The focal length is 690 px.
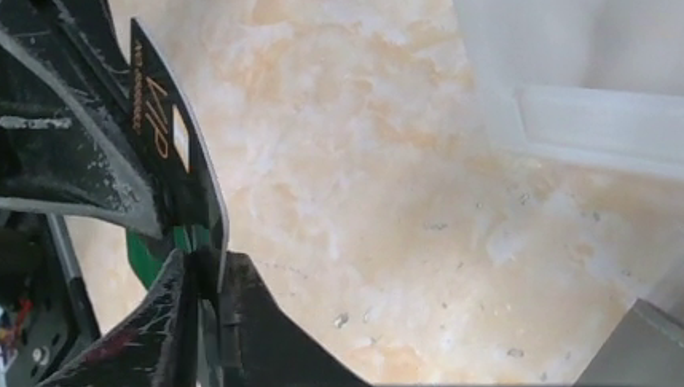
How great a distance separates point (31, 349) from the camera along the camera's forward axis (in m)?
0.498

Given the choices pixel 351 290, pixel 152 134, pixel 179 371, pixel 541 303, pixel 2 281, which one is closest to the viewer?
pixel 179 371

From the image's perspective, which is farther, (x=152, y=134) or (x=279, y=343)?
(x=152, y=134)

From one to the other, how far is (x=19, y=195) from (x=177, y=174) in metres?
0.057

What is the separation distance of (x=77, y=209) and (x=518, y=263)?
0.579 feet

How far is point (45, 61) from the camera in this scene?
0.485 ft

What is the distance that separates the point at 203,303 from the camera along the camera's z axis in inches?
5.21

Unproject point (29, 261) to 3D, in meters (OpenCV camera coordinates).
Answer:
(-0.245, 0.054, 0.513)

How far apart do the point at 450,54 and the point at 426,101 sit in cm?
2.3

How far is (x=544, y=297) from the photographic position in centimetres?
26.9

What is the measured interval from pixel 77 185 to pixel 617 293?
18.5 centimetres

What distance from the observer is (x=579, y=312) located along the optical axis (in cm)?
26.0

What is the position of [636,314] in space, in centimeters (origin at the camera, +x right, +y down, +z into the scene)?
(9.1, 3.8, 23.3)

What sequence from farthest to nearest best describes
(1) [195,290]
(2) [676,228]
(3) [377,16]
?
(3) [377,16]
(2) [676,228]
(1) [195,290]

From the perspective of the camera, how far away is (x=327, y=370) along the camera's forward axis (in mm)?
86

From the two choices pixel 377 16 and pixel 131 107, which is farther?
pixel 377 16

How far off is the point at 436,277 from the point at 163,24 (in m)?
0.305

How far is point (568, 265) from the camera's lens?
0.266 meters

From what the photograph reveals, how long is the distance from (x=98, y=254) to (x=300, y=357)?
0.431 meters

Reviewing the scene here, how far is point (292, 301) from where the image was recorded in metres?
0.350

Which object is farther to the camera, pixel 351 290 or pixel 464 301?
pixel 351 290

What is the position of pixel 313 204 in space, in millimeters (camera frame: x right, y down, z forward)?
(-16, 6, 356)

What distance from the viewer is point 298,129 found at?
37.4 cm
